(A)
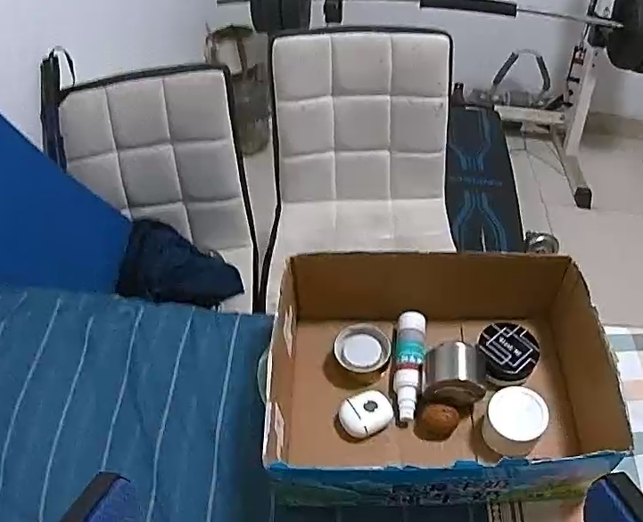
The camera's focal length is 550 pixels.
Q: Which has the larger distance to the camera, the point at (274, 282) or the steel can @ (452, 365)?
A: The point at (274, 282).
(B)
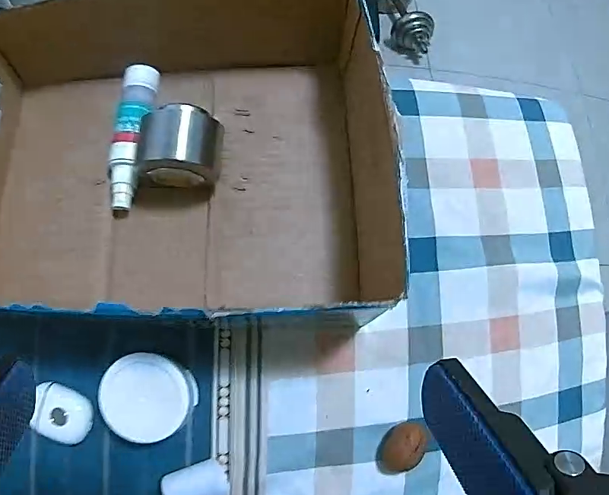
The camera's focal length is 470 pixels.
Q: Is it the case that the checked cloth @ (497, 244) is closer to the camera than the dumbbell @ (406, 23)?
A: Yep.
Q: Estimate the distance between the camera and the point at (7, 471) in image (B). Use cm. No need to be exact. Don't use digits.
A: Twenty-nine centimetres.
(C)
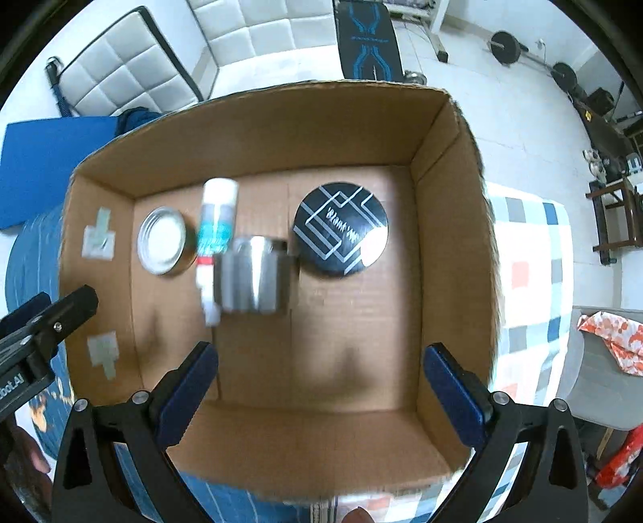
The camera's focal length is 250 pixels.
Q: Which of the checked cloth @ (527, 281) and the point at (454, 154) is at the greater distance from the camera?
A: The checked cloth @ (527, 281).
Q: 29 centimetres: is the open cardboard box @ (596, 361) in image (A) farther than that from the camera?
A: Yep.
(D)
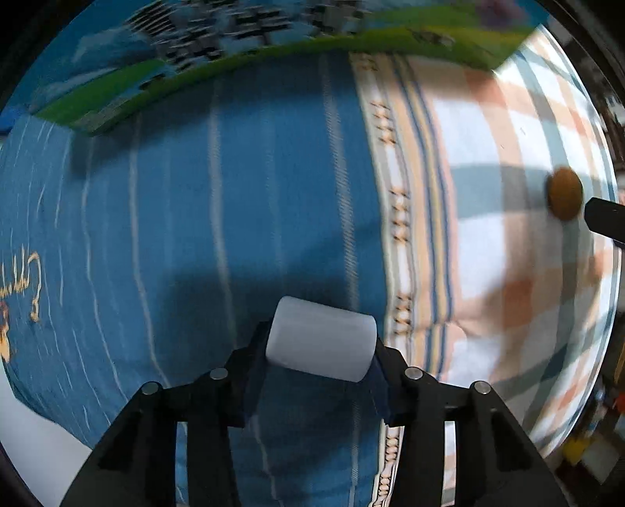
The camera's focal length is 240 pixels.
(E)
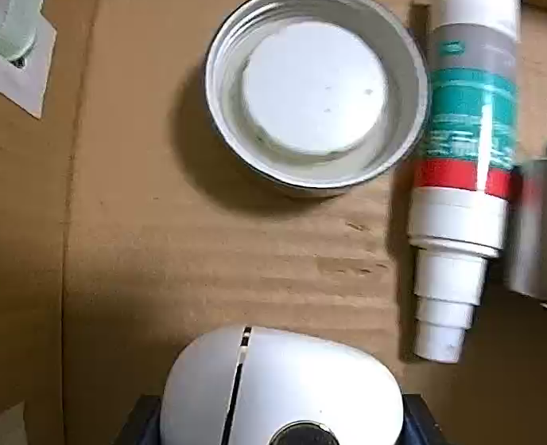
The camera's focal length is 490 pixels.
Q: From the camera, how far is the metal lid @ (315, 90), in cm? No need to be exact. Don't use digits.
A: Fourteen centimetres.
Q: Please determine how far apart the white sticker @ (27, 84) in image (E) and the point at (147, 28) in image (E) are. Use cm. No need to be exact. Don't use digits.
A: Six centimetres.
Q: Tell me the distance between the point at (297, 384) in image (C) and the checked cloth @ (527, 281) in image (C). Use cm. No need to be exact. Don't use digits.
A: Twenty-six centimetres.
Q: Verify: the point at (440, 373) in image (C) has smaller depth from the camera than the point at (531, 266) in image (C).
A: Yep.
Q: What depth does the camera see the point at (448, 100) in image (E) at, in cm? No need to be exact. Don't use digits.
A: Fourteen centimetres.
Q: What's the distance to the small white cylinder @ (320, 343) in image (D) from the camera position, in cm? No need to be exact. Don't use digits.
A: Nine centimetres.
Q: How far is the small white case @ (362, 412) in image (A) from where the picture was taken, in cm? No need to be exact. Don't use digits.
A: Fifty-three centimetres.
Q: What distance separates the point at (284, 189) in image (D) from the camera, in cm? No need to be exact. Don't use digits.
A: Nine centimetres.
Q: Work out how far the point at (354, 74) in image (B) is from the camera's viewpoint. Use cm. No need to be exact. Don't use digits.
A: Thirty-six centimetres.
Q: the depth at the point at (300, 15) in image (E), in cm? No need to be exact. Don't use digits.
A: Fourteen centimetres.
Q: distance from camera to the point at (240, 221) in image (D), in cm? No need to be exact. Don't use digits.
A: Nine centimetres.
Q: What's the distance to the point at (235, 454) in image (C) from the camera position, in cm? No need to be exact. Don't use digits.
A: Fourteen centimetres.
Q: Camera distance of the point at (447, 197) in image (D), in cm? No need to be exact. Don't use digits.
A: Nine centimetres.
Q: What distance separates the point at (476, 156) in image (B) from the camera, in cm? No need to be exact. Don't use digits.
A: Forty centimetres.
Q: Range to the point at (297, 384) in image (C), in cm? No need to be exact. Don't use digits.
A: Twenty-one centimetres.
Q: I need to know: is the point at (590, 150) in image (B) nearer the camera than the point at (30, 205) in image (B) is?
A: Nope.
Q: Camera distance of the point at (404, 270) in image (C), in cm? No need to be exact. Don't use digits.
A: Twenty-one centimetres.
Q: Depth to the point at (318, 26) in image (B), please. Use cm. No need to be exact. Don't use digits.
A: Thirty-six centimetres.
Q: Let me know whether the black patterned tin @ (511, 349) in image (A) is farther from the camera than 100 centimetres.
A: Nope.
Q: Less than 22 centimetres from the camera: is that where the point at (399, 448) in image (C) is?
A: Yep.
